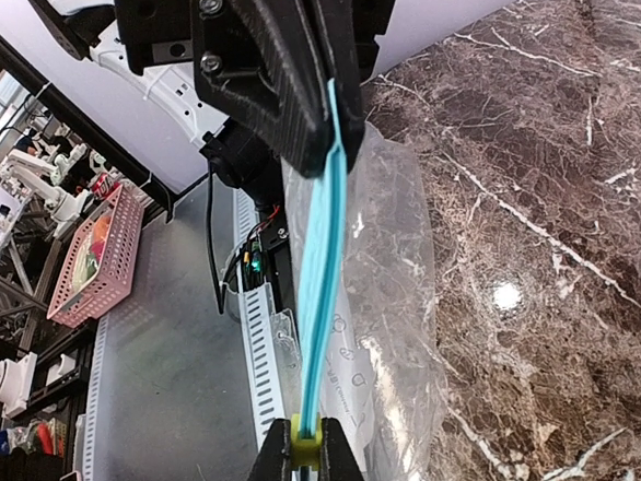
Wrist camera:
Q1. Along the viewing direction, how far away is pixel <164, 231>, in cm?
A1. 69.2 centimetres or so.

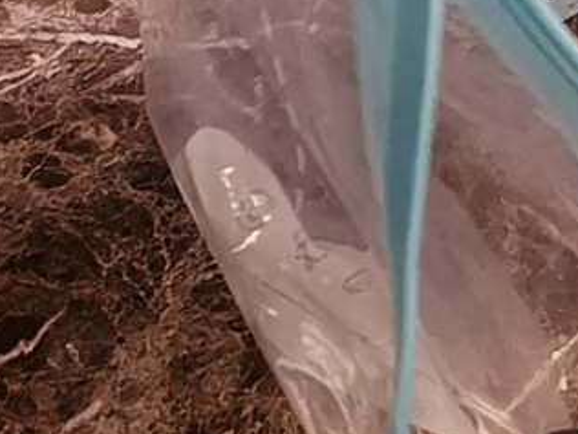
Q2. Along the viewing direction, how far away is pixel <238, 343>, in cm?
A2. 24.5 centimetres or so.

